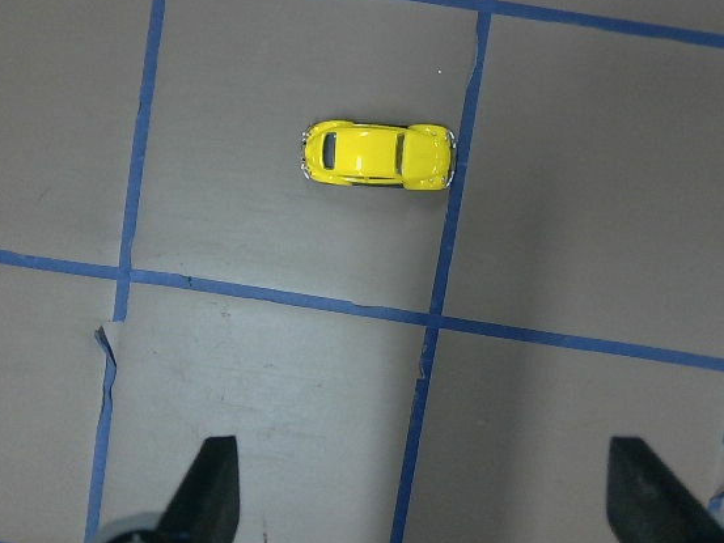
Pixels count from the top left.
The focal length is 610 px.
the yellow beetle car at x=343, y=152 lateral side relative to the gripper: left
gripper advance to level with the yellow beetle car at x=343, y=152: 0.277 metres
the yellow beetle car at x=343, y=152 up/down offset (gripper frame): 0.084 metres up
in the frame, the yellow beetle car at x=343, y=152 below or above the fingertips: above
